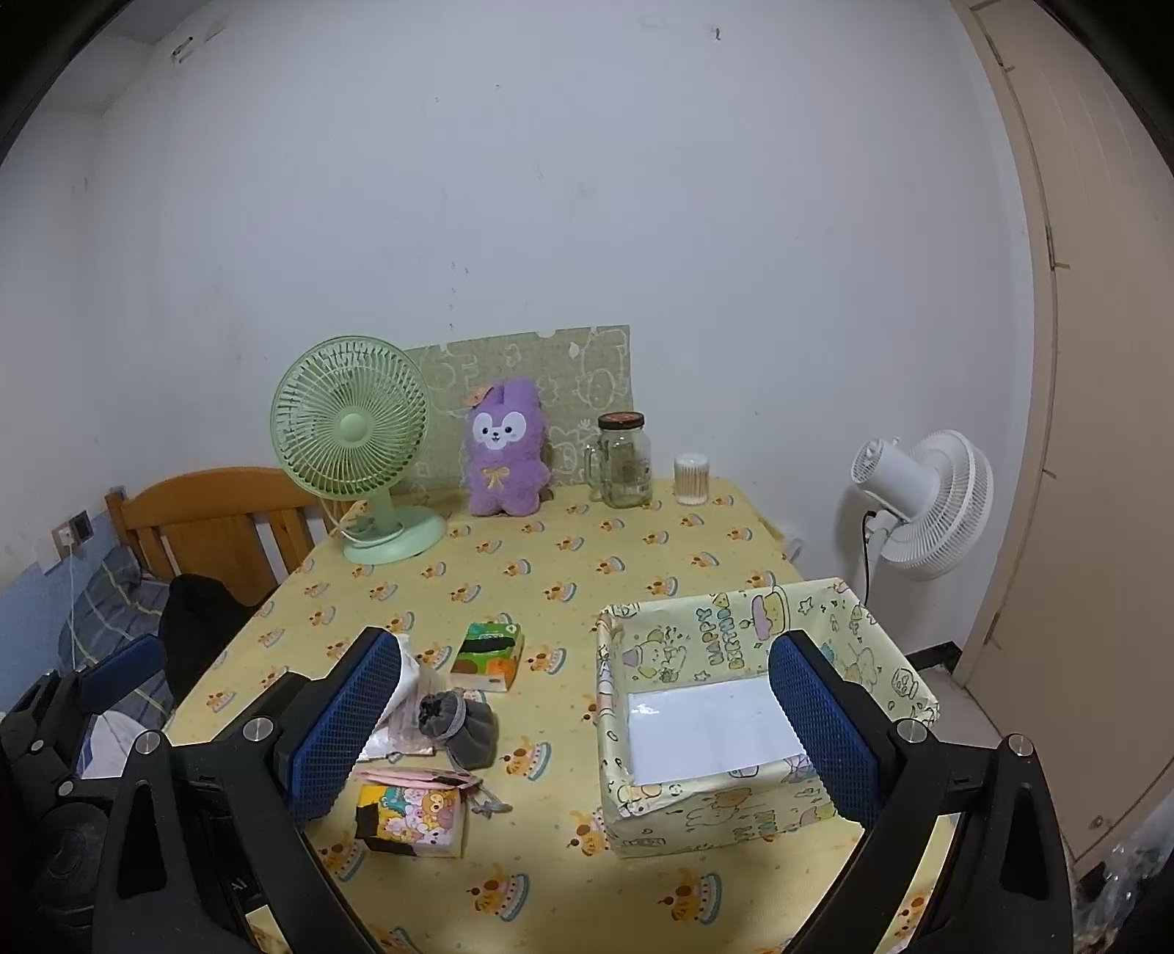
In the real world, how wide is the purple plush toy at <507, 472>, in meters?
I'd estimate 0.122 meters.
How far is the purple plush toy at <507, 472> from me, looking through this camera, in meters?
I'd estimate 0.697 meters.
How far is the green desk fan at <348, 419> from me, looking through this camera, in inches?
19.1 inches from the camera.
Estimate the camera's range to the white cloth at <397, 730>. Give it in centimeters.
The depth is 30.6 centimeters.
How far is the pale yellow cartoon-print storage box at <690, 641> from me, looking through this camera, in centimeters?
Maybe 32.5 centimeters.
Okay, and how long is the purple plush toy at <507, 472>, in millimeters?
It measures roughly 221 millimeters.
